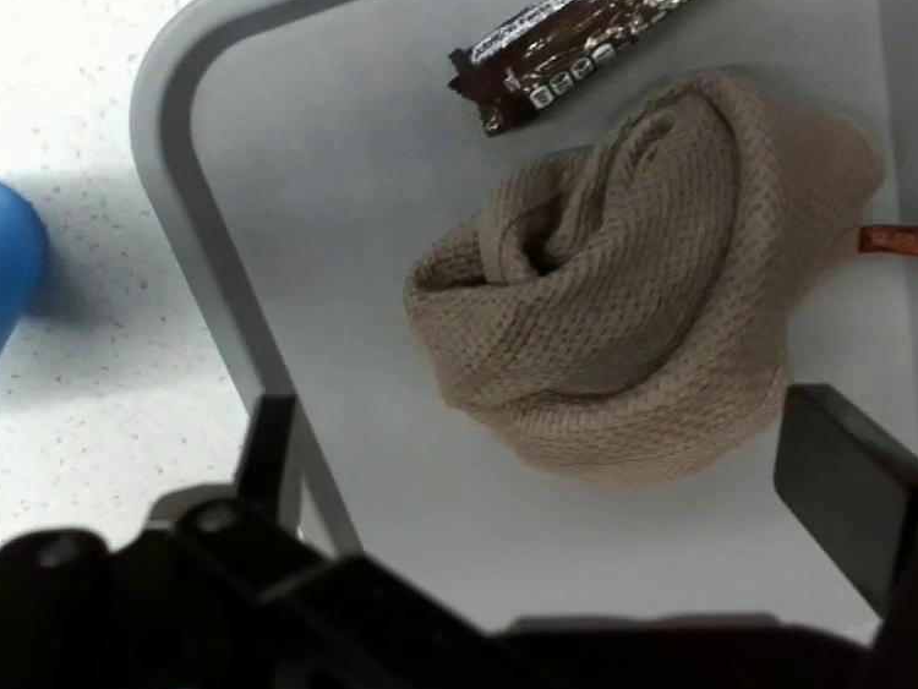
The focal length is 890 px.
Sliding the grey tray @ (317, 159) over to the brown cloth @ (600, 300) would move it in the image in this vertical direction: down.
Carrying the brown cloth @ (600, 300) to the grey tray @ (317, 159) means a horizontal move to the left in the frame.
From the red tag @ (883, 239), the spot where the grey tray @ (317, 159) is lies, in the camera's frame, 9.1 inches to the left, 1.2 inches up and 0.5 inches back.
